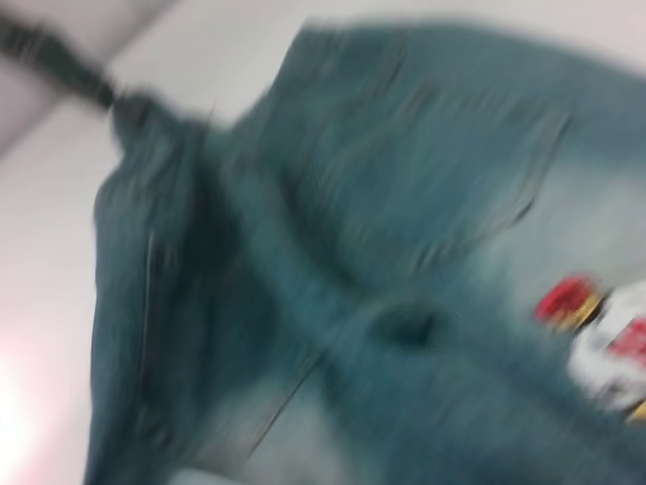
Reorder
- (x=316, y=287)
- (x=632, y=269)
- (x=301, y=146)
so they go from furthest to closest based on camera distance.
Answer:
(x=301, y=146), (x=316, y=287), (x=632, y=269)

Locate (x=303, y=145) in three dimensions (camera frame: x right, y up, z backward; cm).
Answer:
(-1.3, 6.6, -52.0)

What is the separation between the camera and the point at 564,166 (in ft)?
1.269

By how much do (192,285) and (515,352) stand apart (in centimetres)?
21.1

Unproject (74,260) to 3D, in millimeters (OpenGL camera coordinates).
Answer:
(-191, -14, -590)

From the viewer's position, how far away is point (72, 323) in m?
0.534

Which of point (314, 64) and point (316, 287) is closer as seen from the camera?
point (316, 287)

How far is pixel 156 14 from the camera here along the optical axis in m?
0.842

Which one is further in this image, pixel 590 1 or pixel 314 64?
pixel 314 64

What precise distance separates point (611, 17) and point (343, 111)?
17.4 centimetres

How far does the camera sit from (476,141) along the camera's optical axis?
17.17 inches

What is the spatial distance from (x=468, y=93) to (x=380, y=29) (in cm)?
12.1

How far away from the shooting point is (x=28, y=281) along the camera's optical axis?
607mm

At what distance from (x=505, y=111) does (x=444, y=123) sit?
3.8 cm

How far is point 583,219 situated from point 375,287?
0.107 metres

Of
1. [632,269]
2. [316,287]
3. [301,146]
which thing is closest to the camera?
[632,269]

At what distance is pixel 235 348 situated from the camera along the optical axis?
420 mm

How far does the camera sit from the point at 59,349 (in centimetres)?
52.1

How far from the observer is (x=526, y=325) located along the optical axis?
335 millimetres

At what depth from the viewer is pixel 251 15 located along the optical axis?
2.349 feet

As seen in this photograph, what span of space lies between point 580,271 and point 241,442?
0.177 metres

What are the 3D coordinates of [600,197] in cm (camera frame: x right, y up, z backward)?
(12.9, 2.1, -36.2)

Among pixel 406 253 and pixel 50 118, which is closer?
pixel 406 253
